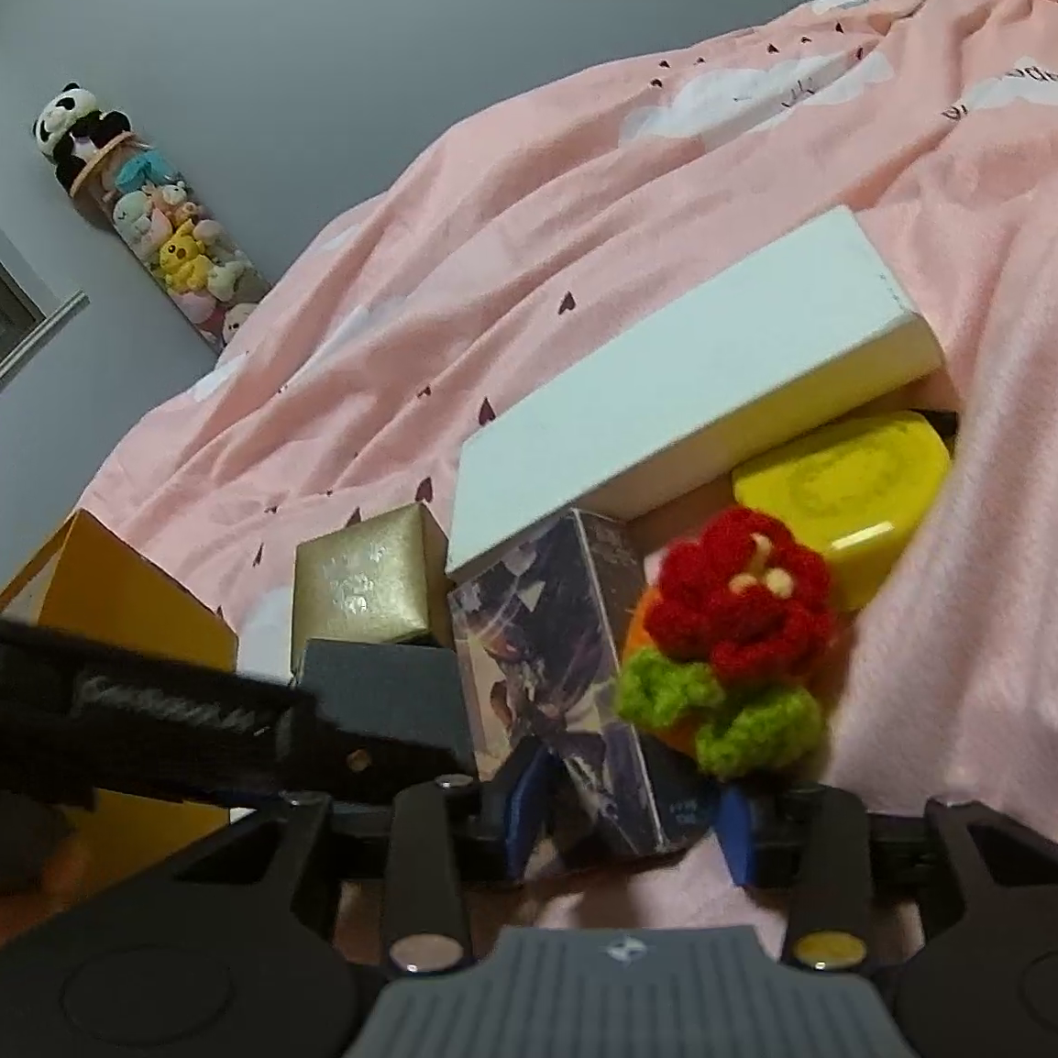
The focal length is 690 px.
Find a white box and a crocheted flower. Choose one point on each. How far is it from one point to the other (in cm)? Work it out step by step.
White box: pixel (802, 331), depth ≈ 15.6 cm
Crocheted flower: pixel (741, 604), depth ≈ 10.1 cm
Offset across the image ≈ 7.1 cm
Depth offset = 15.6 - 10.1 = 5.5 cm
Straight-line distance = sqrt(offset across the image^2 + depth offset^2) = sqrt(7.1^2 + 5.5^2) = 9.0 cm
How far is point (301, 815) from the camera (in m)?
0.082
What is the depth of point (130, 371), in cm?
149.2
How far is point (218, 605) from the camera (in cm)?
33.5
